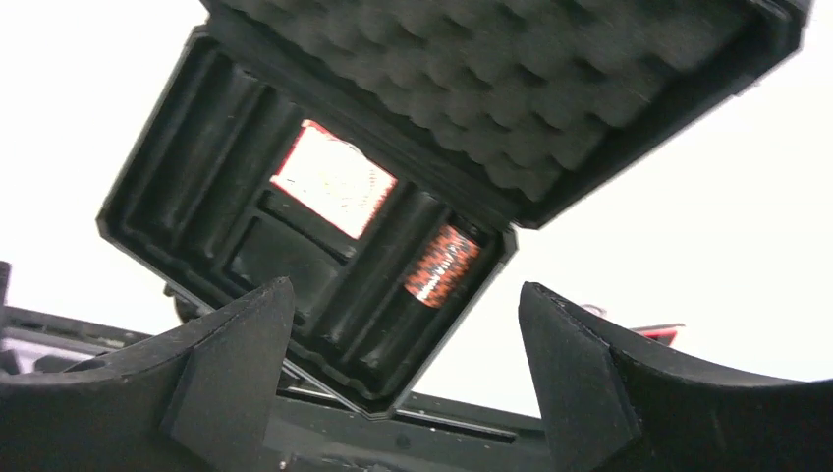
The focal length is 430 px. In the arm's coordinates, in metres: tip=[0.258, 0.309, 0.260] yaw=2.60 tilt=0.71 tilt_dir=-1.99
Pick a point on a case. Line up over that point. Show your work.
Case: pixel (371, 128)
Going straight down, the gripper lands at: (437, 211)
Error right in the picture ≈ -0.048 m
Error up in the picture ≈ 0.069 m
Picture right, in the arm's axes = (cos(yaw), sin(yaw)) = (cos(2.60), sin(2.60)) = (-0.857, 0.516)
Picture up, in the arm's axes = (-sin(yaw), cos(yaw)) = (-0.516, -0.857)
Move = error right · picture right + error up · picture up = -0.048 · (-0.857, 0.516) + 0.069 · (-0.516, -0.857) = (0.006, -0.084) m
Target = tip + move = (0.258, 0.309) + (0.006, -0.084) = (0.264, 0.225) m
Distance to move = √(0.006² + (-0.084)²) = 0.084 m
Already lined up (within 0.02 m)? 0.084 ≥ 0.02, so no
